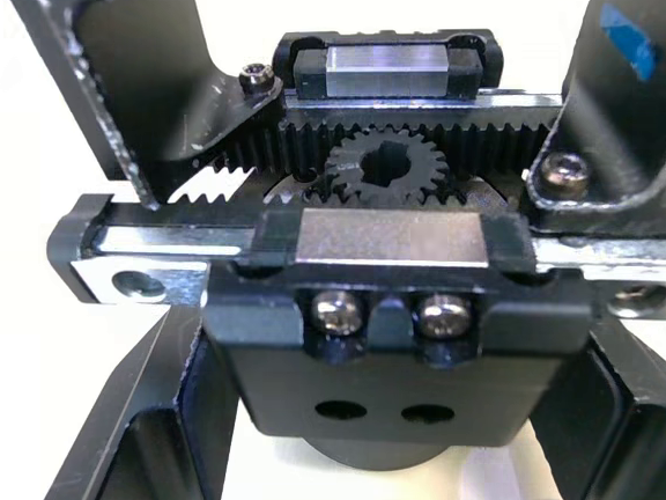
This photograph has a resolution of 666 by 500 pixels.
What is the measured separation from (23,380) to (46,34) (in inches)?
3.59

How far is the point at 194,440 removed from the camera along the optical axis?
6.1 cm

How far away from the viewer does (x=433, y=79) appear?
0.071 metres

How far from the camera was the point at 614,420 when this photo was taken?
5.8cm

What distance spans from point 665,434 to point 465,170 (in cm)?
4.2

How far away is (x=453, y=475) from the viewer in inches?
3.58

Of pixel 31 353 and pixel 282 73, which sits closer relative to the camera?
pixel 282 73

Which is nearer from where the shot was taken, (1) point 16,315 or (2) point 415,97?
(2) point 415,97

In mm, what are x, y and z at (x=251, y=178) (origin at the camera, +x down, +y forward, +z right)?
(-11, 70, -13)

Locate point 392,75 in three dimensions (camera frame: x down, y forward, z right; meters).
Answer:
(-0.028, 0.071, 0.009)

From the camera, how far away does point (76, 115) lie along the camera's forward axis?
53mm

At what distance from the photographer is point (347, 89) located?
0.240ft

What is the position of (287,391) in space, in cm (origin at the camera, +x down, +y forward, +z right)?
(1.6, 5.2, -0.5)

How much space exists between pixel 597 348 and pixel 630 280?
0.019m

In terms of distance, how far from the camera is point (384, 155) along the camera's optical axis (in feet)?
0.207

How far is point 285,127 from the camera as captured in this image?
7.1 centimetres

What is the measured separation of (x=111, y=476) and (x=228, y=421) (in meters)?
0.023

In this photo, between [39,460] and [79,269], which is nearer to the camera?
[79,269]

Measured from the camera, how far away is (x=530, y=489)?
88 millimetres

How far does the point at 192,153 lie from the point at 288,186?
0.60 inches

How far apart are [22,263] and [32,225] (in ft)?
0.047
